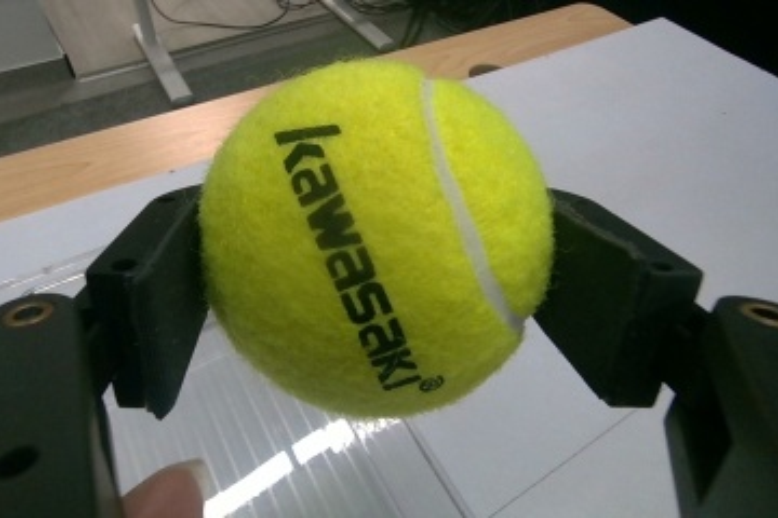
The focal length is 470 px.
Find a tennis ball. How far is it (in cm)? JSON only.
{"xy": [377, 199], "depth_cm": 7.5}
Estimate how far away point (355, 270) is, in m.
0.078
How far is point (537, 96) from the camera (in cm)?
44.9
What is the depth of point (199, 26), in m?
1.981
